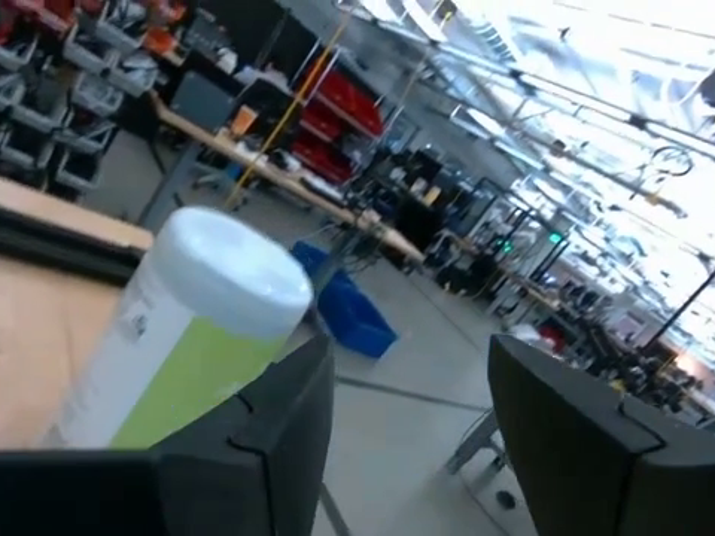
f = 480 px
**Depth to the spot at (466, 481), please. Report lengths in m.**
Somewhere near 2.59 m.

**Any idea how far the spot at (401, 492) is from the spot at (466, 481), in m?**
My estimate is 0.61 m.

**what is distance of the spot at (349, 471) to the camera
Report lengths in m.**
Maybe 2.05 m.

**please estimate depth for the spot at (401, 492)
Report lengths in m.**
I'd estimate 2.15 m.

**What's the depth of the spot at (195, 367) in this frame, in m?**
About 0.29 m.

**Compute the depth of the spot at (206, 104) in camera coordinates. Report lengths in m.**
Roughly 2.04 m.

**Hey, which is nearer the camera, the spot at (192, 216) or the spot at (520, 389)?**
The spot at (520, 389) is closer.

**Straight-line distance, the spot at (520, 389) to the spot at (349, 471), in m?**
Roughly 2.14 m.

